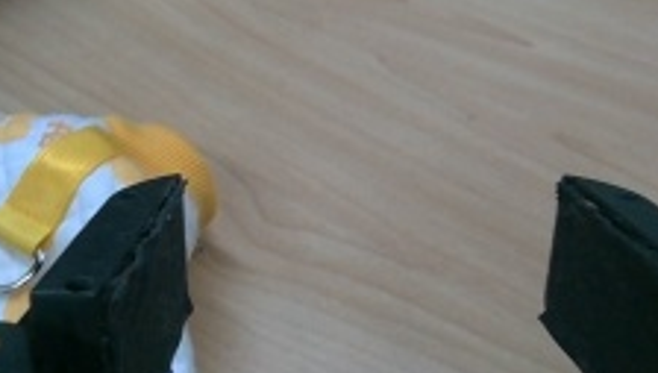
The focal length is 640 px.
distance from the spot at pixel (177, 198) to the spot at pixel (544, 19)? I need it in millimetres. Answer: 282 millimetres.
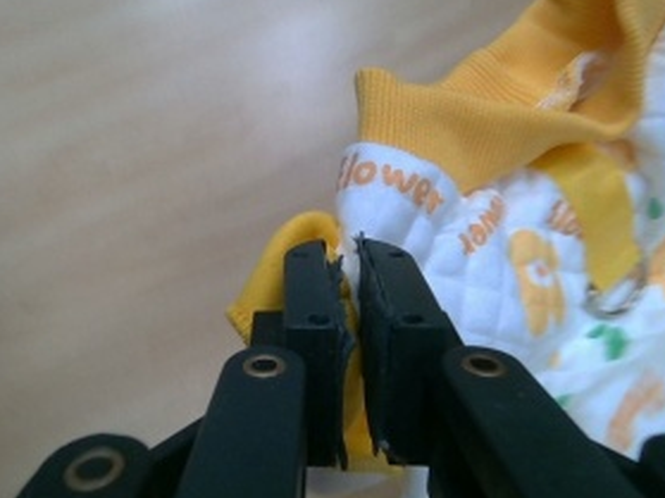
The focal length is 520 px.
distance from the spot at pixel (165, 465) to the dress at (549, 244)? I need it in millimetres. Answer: 117 millimetres.
